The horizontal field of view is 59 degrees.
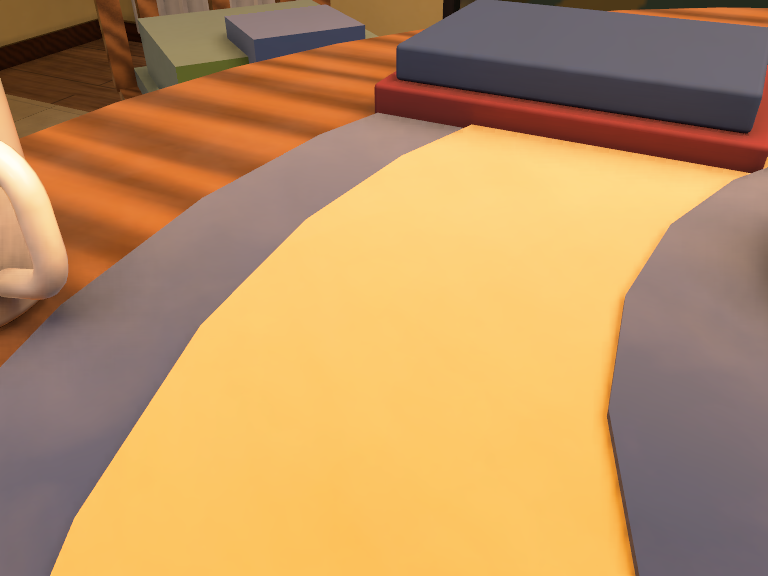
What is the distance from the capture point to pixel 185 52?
1.062 m

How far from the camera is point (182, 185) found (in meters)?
0.363

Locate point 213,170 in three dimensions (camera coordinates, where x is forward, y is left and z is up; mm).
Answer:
(378, 95, 66)

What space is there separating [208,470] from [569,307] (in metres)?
0.139

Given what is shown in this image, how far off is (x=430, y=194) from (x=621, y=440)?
0.165 m

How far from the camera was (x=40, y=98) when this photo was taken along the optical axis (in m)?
2.695

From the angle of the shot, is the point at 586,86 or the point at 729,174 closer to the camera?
the point at 729,174

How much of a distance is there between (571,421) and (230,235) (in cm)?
17.0

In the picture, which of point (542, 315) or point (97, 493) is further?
point (542, 315)

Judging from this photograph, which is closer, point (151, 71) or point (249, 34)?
point (249, 34)

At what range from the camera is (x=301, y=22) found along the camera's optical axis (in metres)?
1.071

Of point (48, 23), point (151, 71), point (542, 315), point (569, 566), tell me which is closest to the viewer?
point (569, 566)

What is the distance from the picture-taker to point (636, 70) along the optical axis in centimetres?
35.9

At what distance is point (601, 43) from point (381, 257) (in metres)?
0.223

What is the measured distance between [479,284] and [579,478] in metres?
0.095

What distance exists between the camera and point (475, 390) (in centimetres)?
21.3

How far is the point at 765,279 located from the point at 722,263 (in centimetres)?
1.6

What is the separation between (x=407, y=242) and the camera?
287 millimetres

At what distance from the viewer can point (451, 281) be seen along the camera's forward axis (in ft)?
0.863

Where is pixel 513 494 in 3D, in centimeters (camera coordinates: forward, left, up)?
(18.0, -3.5, -5.5)

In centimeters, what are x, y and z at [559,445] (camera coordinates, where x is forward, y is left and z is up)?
(19.4, -5.0, -4.5)

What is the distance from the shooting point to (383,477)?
0.185 meters

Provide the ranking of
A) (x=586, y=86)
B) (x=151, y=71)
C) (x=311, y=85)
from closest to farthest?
(x=586, y=86), (x=311, y=85), (x=151, y=71)
